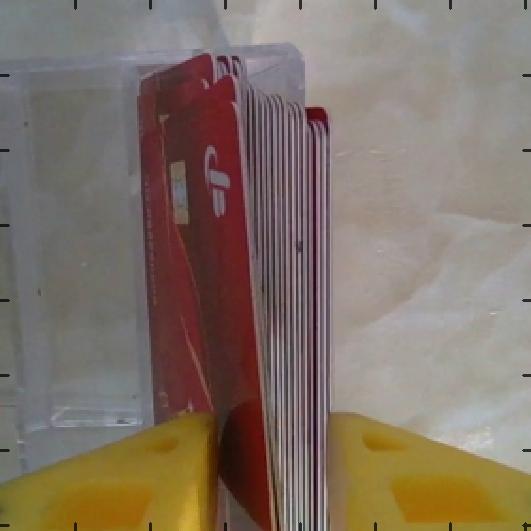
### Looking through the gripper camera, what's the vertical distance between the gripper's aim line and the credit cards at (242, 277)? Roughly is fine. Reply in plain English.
Around 3 centimetres up, I think.

